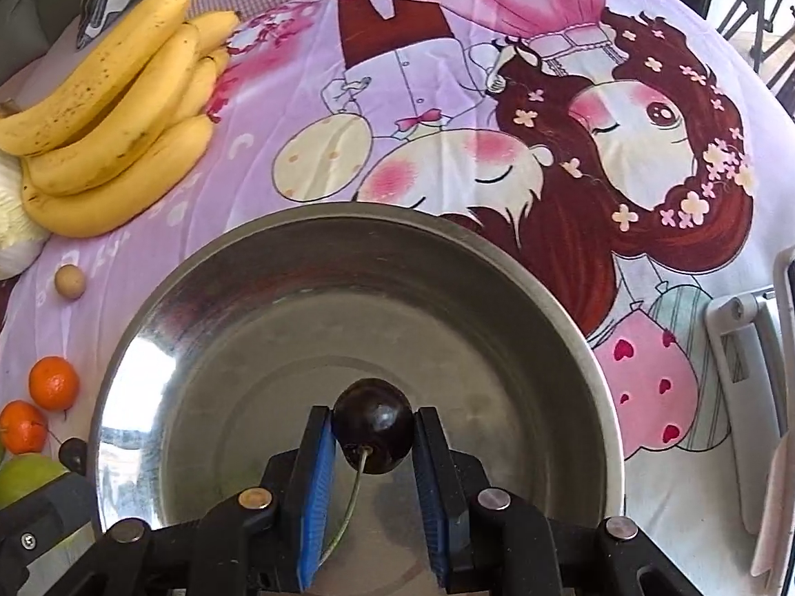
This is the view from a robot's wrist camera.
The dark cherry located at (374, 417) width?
To grasp the dark cherry located at (374, 417), the gripper must open about 2.2 cm.

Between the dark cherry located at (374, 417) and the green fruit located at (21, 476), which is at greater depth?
Between the dark cherry located at (374, 417) and the green fruit located at (21, 476), the more distant from the lens is the green fruit.

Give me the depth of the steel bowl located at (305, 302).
From the viewpoint of this photo, the steel bowl located at (305, 302) is 20.1 cm away.

